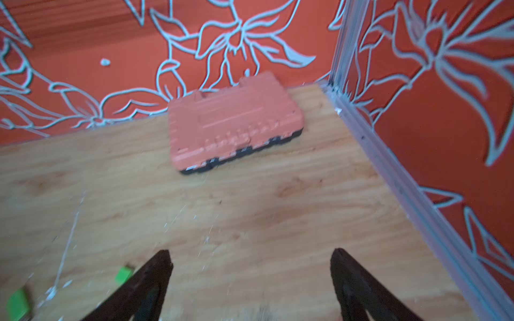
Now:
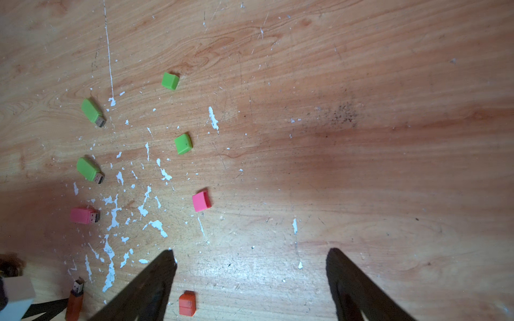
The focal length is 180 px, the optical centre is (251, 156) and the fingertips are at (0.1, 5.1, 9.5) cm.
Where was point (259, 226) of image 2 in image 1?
out of view
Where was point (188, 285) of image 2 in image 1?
out of view
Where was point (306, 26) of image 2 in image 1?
[237, 239]
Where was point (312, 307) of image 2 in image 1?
out of view
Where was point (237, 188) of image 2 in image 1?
out of view
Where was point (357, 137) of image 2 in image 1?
out of view
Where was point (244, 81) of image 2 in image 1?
[189, 280]
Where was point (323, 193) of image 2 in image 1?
out of view
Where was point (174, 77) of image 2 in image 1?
[130, 271]
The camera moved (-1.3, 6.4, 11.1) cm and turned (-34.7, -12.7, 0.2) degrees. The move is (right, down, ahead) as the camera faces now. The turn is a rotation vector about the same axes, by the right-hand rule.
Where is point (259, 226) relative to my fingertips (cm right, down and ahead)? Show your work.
In image 1: out of view, so can't triangulate
Estimated depth ≈ 18.4 cm
Right of the camera ≈ 0.8 cm
Down from the camera ≈ 6.6 cm
Offset = (right, down, depth) - fingertips = (0.8, 6.6, 18.4) - (0.1, 5.1, 9.5) = (0.7, 1.5, 8.9) cm
Would closing now pinch that exact spot? no
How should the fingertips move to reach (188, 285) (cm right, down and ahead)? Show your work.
In image 1: out of view, so can't triangulate
Estimated depth ≈ 20.5 cm
Right of the camera ≈ -7.2 cm
Down from the camera ≈ 13.6 cm
Offset = (right, down, depth) - fingertips = (-7.2, 13.6, 20.5) - (0.1, 5.1, 9.5) = (-7.3, 8.5, 11.0) cm
Would closing now pinch that exact spot? no
